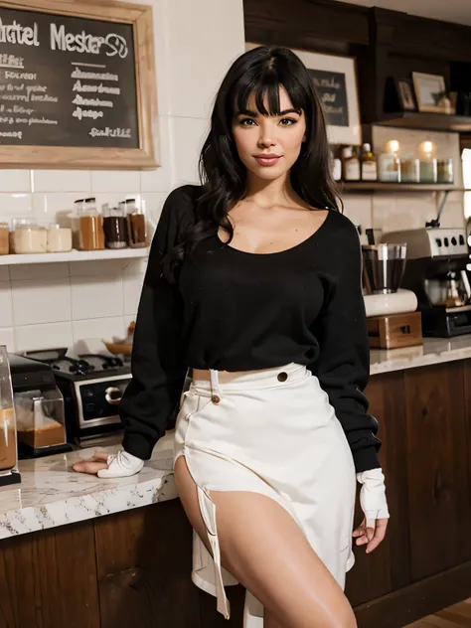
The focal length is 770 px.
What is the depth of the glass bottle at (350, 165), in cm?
389.1
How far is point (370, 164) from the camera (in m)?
3.951
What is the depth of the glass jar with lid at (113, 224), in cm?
258.2
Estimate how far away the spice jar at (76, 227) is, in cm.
259.2
